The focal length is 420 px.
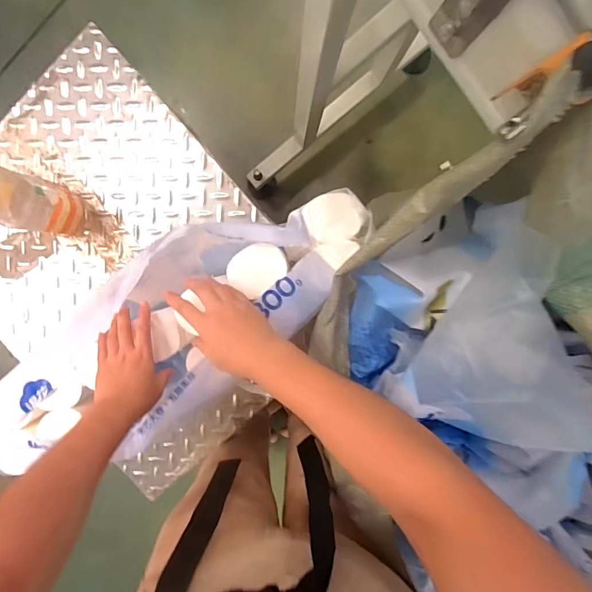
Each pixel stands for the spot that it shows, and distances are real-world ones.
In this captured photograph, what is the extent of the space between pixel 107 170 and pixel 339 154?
65.1 centimetres

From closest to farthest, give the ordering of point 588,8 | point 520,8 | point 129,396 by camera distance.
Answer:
1. point 588,8
2. point 520,8
3. point 129,396

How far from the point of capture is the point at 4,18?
1.15 metres

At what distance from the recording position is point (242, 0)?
3.857ft

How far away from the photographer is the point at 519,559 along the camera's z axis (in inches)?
9.45

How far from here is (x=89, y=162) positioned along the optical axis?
69.1 centimetres

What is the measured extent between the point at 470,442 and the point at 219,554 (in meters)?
0.30

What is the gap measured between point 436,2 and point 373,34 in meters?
0.37

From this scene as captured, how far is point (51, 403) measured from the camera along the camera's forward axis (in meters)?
0.56

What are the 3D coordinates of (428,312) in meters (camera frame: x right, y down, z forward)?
(0.135, 0.018, 0.439)

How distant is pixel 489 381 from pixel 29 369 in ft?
1.90

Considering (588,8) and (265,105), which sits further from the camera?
(265,105)

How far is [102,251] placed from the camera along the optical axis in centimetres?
69.7

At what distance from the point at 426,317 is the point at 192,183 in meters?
0.44

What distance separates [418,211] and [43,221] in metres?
0.51

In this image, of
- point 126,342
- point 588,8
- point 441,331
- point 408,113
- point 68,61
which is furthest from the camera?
point 408,113

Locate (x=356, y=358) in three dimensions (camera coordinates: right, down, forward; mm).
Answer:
(70, 76, 497)

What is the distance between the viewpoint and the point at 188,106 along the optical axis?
1.16m

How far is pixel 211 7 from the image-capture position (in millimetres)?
1179

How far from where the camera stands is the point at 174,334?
0.56 meters

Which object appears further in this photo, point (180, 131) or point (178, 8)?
point (178, 8)

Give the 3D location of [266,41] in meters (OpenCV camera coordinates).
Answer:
(-0.088, -0.702, 1.195)

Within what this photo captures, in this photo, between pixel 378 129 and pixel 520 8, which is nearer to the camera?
pixel 520 8
